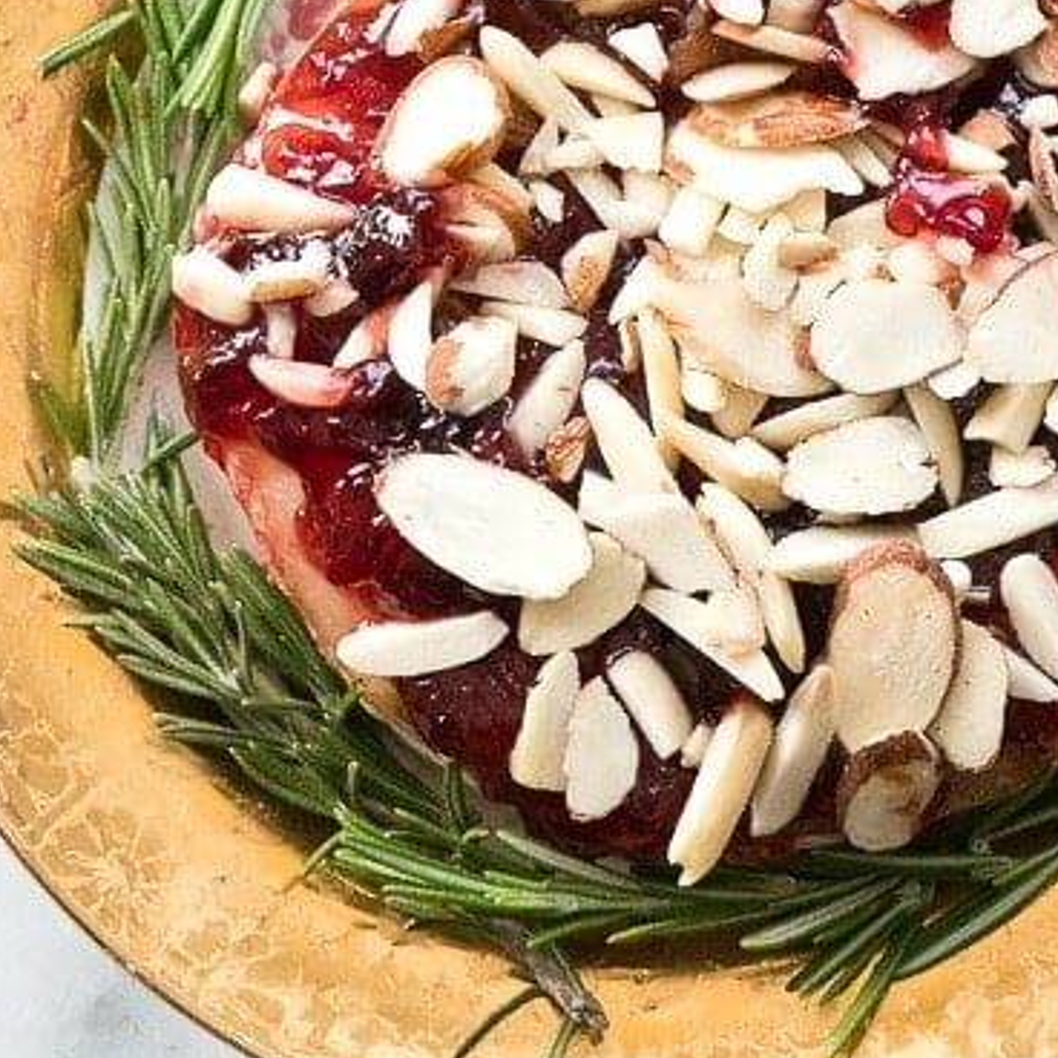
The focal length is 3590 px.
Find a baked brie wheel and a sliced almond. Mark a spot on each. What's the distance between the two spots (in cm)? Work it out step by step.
Baked brie wheel: at (734, 340), depth ≈ 38.9 cm
Sliced almond: at (484, 521), depth ≈ 38.4 cm
Gap in the image plane ≈ 3.3 cm
Depth gap = 38.9 - 38.4 = 0.5 cm
Straight-line distance = √(gap in the image plane² + depth gap²) = √(3.3² + 0.5²) = 3.3 cm
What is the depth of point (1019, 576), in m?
0.388
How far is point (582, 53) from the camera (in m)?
0.395
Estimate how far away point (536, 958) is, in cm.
40.4
